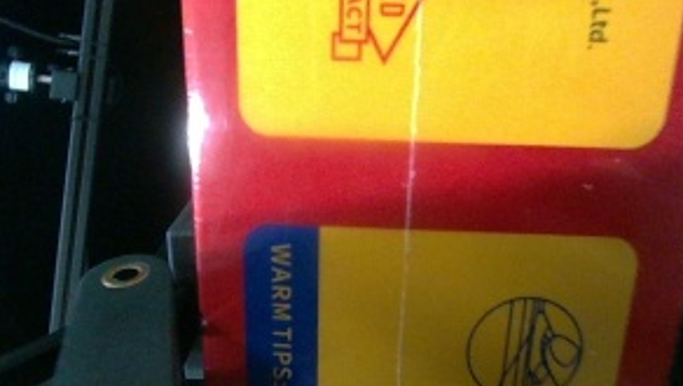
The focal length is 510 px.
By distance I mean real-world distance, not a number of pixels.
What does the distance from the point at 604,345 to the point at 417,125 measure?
0.038 metres

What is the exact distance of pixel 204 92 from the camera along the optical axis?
6.1 cm

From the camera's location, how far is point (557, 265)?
64 millimetres

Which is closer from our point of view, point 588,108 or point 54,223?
point 588,108

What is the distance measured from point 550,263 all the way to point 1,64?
0.873 metres

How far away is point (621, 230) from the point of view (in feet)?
0.203

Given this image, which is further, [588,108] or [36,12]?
[36,12]

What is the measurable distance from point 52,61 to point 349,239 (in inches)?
33.07

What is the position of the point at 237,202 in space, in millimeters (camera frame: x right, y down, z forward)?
(-13, 1, 65)

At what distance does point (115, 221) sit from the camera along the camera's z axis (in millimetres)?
818

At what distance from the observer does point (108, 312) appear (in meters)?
0.066

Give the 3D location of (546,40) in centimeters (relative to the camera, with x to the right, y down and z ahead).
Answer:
(2.3, -1.7, 5.5)

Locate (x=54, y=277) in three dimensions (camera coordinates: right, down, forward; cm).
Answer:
(-45.6, 13.3, 82.1)

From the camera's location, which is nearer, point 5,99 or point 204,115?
point 204,115

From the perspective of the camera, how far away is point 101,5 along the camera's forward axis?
0.746 m

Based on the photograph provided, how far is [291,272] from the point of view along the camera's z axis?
0.220 ft

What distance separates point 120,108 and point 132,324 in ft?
2.630

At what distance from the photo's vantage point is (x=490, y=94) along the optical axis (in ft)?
0.190

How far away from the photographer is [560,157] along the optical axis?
0.196ft

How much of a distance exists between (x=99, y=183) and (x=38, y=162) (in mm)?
93
